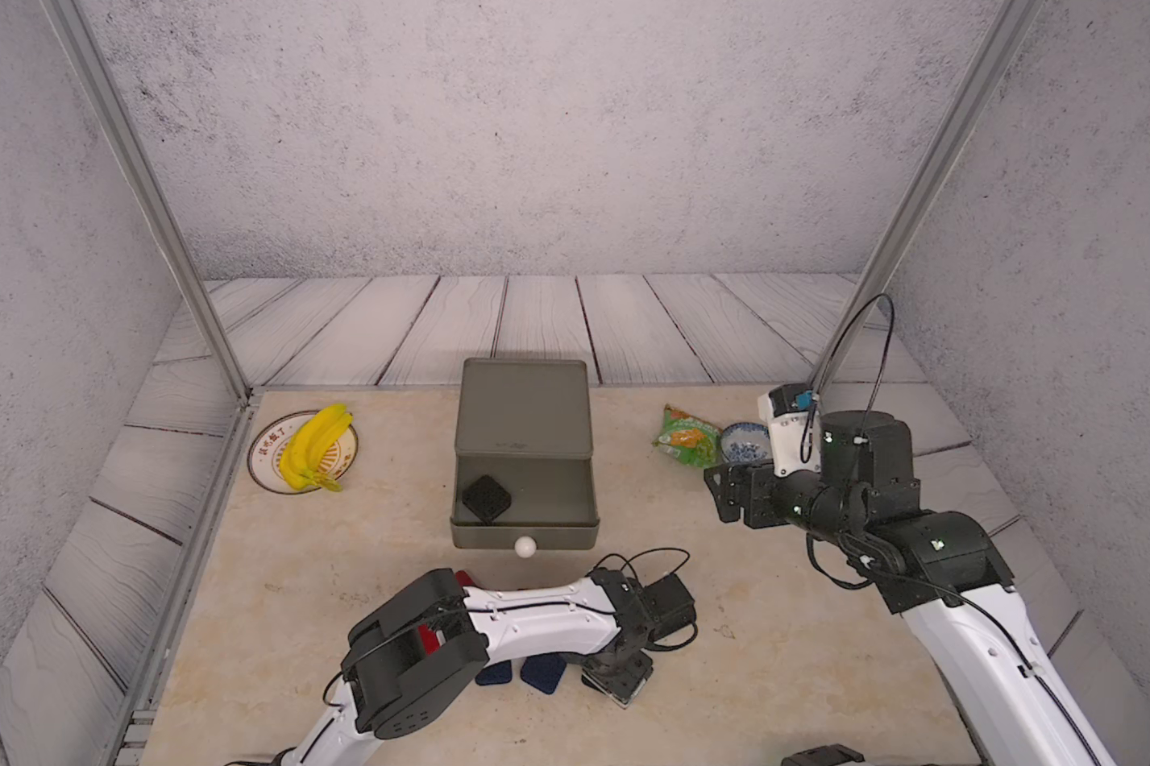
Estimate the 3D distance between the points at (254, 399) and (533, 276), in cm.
63.0
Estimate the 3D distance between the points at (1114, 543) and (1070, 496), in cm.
7.0
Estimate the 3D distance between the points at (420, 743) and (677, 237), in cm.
87.9
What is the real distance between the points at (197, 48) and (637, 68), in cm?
59.4
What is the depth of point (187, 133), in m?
0.894
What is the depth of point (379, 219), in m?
1.001
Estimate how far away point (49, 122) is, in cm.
75.2
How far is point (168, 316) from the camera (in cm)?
102.0
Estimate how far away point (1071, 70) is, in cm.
71.5
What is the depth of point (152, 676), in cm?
89.1
